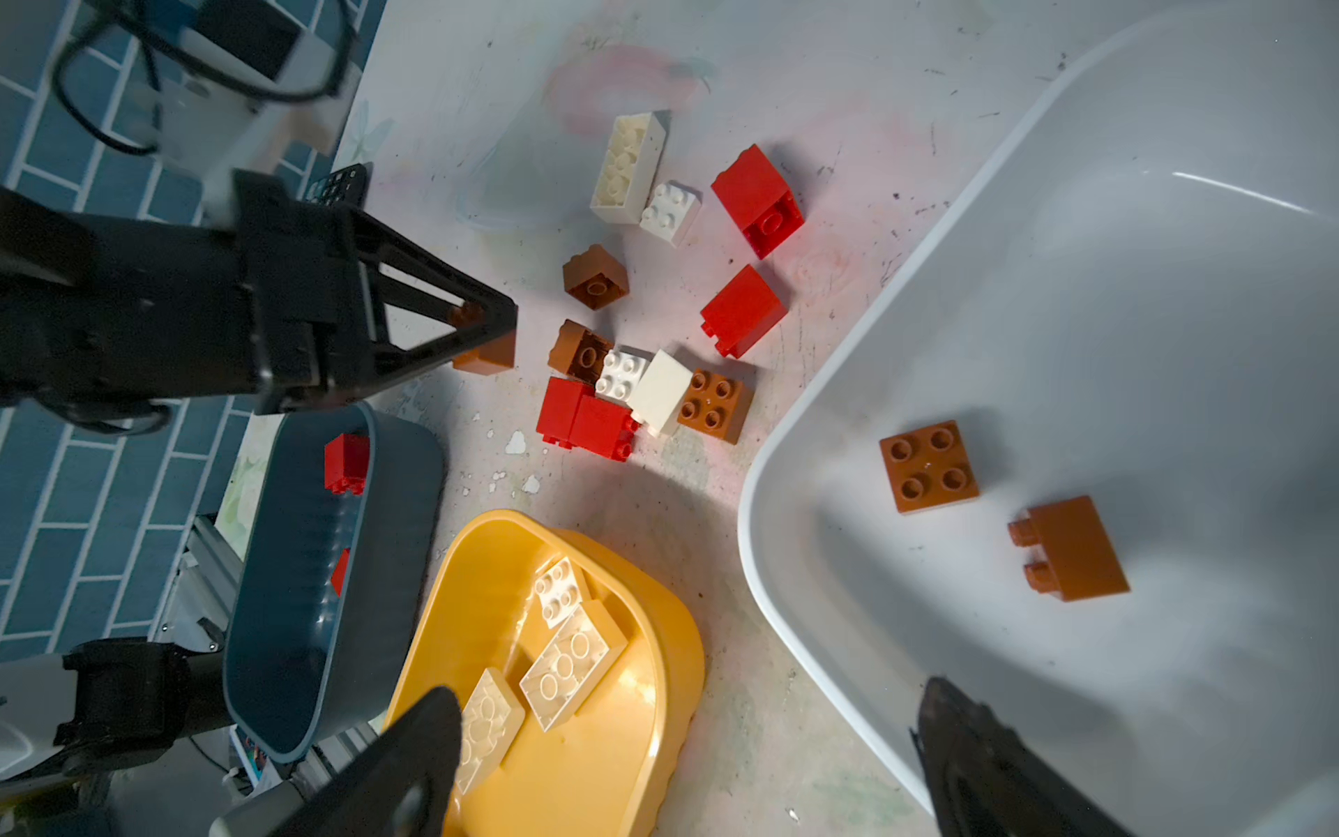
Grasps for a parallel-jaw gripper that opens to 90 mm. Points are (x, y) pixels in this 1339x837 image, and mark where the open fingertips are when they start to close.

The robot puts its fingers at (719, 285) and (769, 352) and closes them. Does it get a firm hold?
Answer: Yes

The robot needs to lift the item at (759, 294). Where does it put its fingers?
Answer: [[704, 280], [794, 354]]

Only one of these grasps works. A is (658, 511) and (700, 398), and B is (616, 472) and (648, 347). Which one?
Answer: B

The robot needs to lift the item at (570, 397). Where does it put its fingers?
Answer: [[602, 469], [650, 349]]

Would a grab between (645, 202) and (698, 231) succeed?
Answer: No

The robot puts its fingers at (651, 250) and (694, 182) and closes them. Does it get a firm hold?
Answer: Yes

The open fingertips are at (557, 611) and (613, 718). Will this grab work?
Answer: Yes

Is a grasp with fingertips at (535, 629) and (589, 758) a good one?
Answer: Yes

